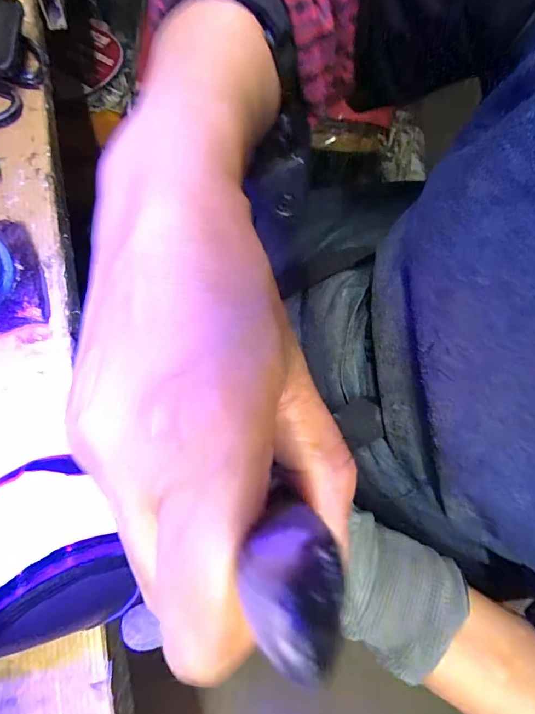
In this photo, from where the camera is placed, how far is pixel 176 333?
9.0 centimetres

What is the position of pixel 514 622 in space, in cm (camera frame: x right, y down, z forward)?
(13.4, 14.5, 25.5)

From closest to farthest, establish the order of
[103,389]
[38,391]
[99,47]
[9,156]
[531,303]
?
1. [103,389]
2. [531,303]
3. [38,391]
4. [9,156]
5. [99,47]

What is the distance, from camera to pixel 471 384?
0.211 meters

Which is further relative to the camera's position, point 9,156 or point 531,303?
point 9,156

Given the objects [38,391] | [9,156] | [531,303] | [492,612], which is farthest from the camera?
[9,156]

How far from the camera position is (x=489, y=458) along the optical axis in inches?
8.31

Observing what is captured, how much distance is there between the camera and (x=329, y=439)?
0.365ft

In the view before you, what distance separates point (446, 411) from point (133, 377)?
0.604 ft

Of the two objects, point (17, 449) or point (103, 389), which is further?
point (17, 449)

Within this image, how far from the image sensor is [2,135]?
30.8cm

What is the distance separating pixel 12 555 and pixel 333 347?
0.838ft

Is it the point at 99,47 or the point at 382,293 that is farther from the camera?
the point at 99,47

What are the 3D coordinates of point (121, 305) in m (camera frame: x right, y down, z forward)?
(-0.038, -0.014, 0.096)

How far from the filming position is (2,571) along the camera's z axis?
19.8 cm

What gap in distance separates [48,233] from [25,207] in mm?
32

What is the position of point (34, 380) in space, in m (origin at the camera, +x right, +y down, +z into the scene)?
(-0.177, 0.016, 0.282)

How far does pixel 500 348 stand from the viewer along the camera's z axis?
0.653 ft

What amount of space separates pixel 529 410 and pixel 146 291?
18.1cm

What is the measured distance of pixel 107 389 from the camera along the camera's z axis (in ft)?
0.287

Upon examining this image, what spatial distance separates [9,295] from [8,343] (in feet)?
0.123

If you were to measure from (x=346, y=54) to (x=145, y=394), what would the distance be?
8.41 inches

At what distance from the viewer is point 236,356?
90 mm
